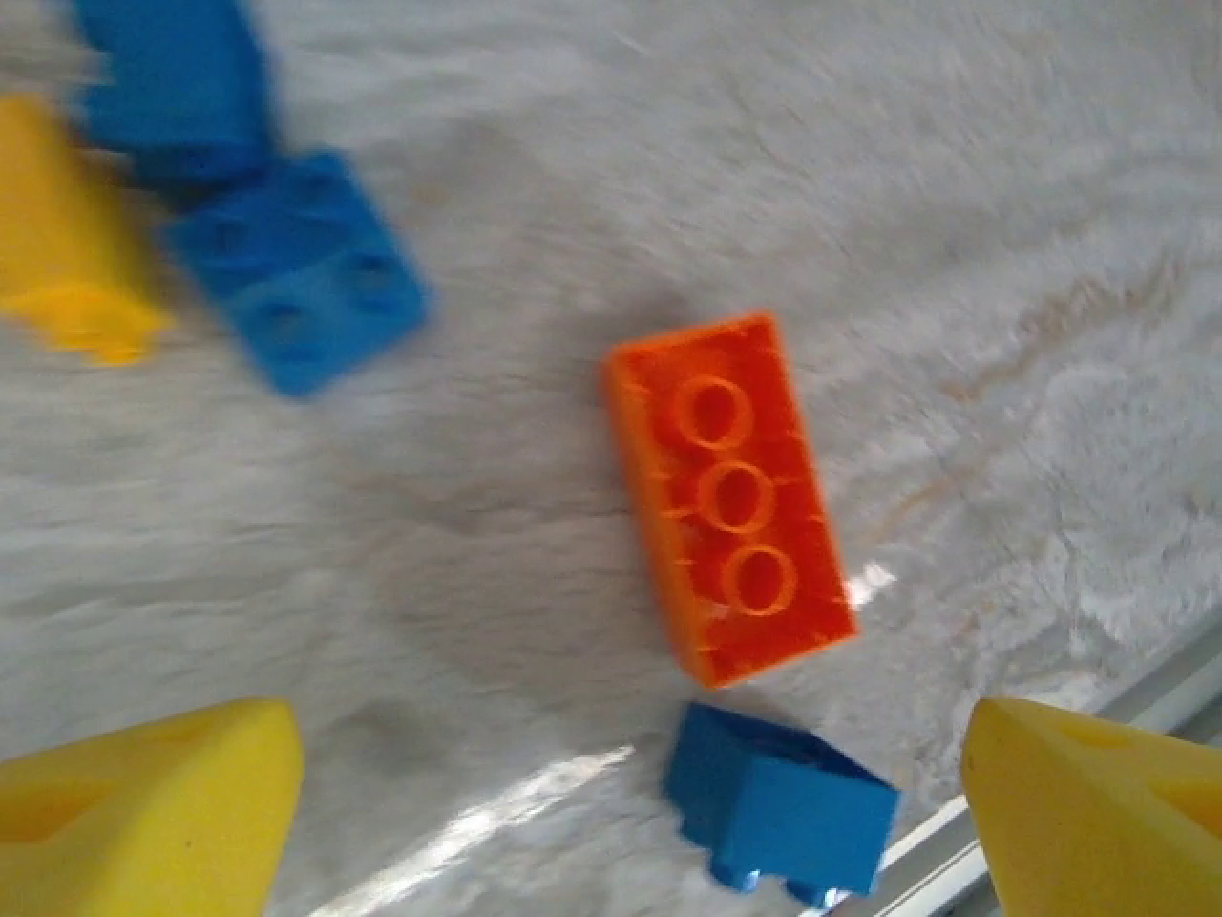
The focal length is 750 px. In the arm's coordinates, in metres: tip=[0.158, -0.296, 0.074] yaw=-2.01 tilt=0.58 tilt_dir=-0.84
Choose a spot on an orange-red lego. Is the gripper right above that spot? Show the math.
Orange-red lego: pixel (734, 501)
Spot straight below the gripper: (557, 659)
Gap right in the image ≈ 0.031 m
Gap up in the image ≈ 0.031 m
Image right, in the arm's axes = (cos(yaw), sin(yaw)) = (cos(-2.01), sin(-2.01)) = (-0.425, -0.905)
Image up, in the arm's axes = (-sin(yaw), cos(yaw)) = (0.905, -0.425)
Move = gap right × image right + gap up × image up = 0.031 × (-0.425, -0.905) + 0.031 × (0.905, -0.425) = (0.015, -0.041) m
Goal = tip + move = (0.158, -0.296) + (0.015, -0.041) = (0.173, -0.337) m
Length of the move = √(0.015² + (-0.041)²) = 0.044 m
Lined up (within 0.02 m)? 0.044 ≥ 0.02, so no
